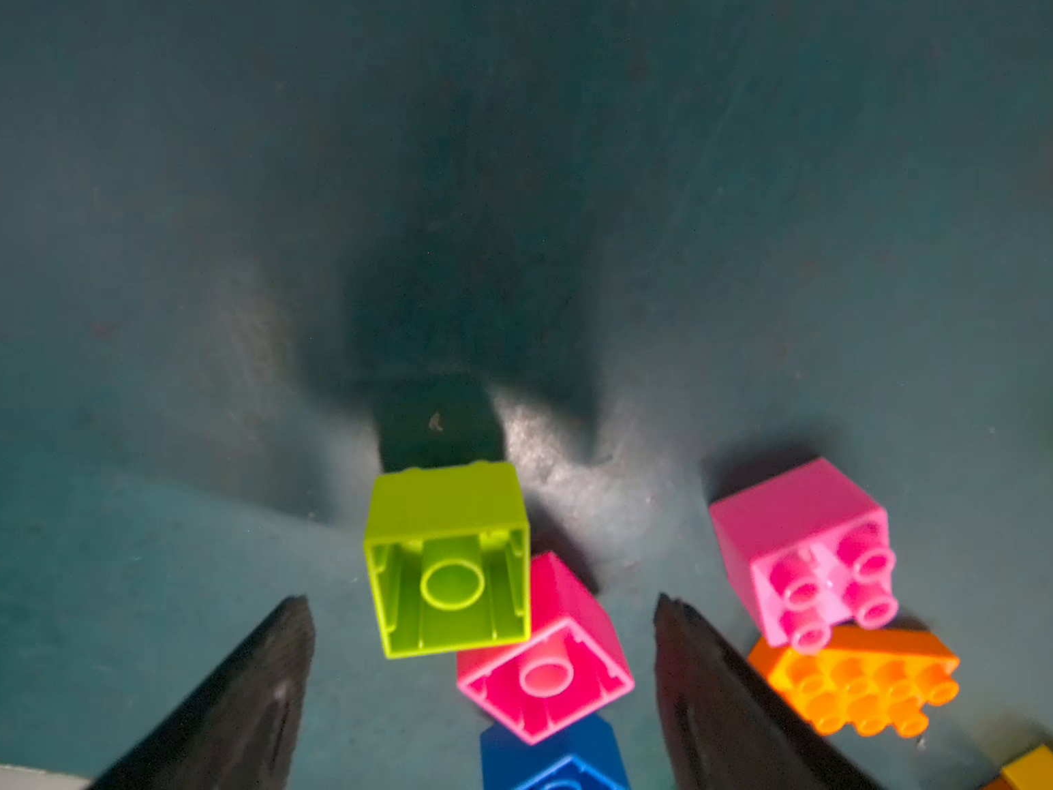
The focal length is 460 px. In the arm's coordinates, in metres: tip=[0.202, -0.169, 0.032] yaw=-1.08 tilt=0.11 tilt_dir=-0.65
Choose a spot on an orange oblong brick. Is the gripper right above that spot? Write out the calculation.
Orange oblong brick: pixel (859, 681)
Going straight down, the gripper lands at: (486, 626)
Error right in the image ≈ 0.113 m
Error up in the image ≈ -0.051 m
Image right, in the arm's axes = (cos(yaw), sin(yaw)) = (cos(-1.08), sin(-1.08)) = (0.471, -0.882)
Image up, in the arm's axes = (-sin(yaw), cos(yaw)) = (0.882, 0.471)
Move = error right × image right + error up × image up = 0.113 × (0.471, -0.882) + (-0.051) × (0.882, 0.471) = (0.008, -0.124) m
Goal = tip + move = (0.202, -0.169) + (0.008, -0.124) = (0.210, -0.293) m
Distance to move = √(0.008² + (-0.124)²) = 0.124 m
Lined up (within 0.02 m)? 0.124 ≥ 0.02, so no
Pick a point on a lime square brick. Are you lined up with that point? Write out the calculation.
Lime square brick: pixel (448, 559)
Going straight down, the gripper lands at: (486, 626)
Error right in the image ≈ -0.008 m
Error up in the image ≈ 0.017 m
Image right, in the arm's axes = (cos(yaw), sin(yaw)) = (cos(-1.08), sin(-1.08)) = (0.471, -0.882)
Image up, in the arm's axes = (-sin(yaw), cos(yaw)) = (0.882, 0.471)
Move = error right × image right + error up × image up = -0.008 × (0.471, -0.882) + 0.017 × (0.882, 0.471) = (0.011, 0.015) m
Goal = tip + move = (0.202, -0.169) + (0.011, 0.015) = (0.213, -0.154) m
Distance to move = √(0.011² + 0.015²) = 0.019 m
Lined up (within 0.02 m)? 0.019 < 0.02, so yes
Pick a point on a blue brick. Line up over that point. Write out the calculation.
Blue brick: pixel (555, 757)
Going straight down, the gripper lands at: (486, 626)
Error right in the image ≈ 0.018 m
Error up in the image ≈ -0.051 m
Image right, in the arm's axes = (cos(yaw), sin(yaw)) = (cos(-1.08), sin(-1.08)) = (0.471, -0.882)
Image up, in the arm's axes = (-sin(yaw), cos(yaw)) = (0.882, 0.471)
Move = error right × image right + error up × image up = 0.018 × (0.471, -0.882) + (-0.051) × (0.882, 0.471) = (-0.037, -0.040) m
Goal = tip + move = (0.202, -0.169) + (-0.037, -0.040) = (0.165, -0.209) m
Distance to move = √((-0.037)² + (-0.040)²) = 0.054 m
Lined up already (within 0.02 m)? 0.054 ≥ 0.02, so no
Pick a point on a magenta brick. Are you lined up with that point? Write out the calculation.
Magenta brick: pixel (548, 665)
Going straight down, the gripper lands at: (486, 626)
Error right in the image ≈ 0.015 m
Error up in the image ≈ -0.023 m
Image right, in the arm's axes = (cos(yaw), sin(yaw)) = (cos(-1.08), sin(-1.08)) = (0.471, -0.882)
Image up, in the arm's axes = (-sin(yaw), cos(yaw)) = (0.882, 0.471)
Move = error right × image right + error up × image up = 0.015 × (0.471, -0.882) + (-0.023) × (0.882, 0.471) = (-0.013, -0.024) m
Goal = tip + move = (0.202, -0.169) + (-0.013, -0.024) = (0.189, -0.193) m
Distance to move = √((-0.013)² + (-0.024)²) = 0.027 m
Lined up (within 0.02 m)? 0.027 ≥ 0.02, so no
